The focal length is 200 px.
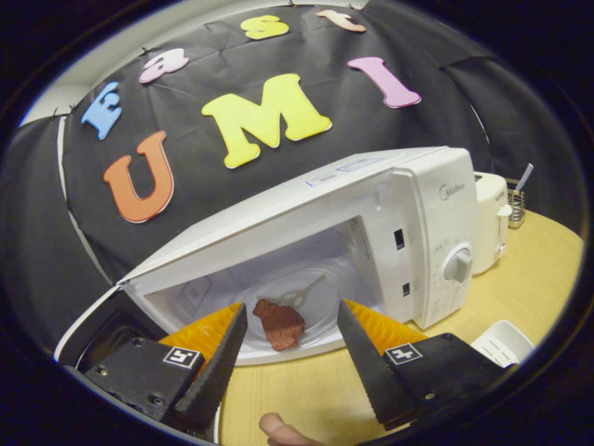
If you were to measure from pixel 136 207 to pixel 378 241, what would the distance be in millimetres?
695

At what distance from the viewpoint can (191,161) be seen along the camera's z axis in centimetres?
52.5

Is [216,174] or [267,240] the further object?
[216,174]

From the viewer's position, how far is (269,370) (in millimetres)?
225

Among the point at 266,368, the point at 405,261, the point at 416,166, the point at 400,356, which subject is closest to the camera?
the point at 400,356

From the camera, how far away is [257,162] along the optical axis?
1.829 ft

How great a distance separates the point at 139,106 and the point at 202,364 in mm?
845

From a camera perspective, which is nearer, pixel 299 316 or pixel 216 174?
pixel 299 316

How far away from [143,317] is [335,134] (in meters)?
0.977

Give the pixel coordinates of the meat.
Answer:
(279, 324)

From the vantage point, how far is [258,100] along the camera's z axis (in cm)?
51.7

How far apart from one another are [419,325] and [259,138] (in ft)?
2.082

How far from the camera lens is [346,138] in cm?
55.7

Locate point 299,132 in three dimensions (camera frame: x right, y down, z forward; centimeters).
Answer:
(1.1, -31.1, 54.8)

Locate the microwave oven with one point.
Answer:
[318,248]

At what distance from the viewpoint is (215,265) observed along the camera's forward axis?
0.566 ft

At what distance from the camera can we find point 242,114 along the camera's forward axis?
0.522 meters

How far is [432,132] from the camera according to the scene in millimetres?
547

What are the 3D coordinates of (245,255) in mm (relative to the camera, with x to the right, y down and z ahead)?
(-46, 33, 171)
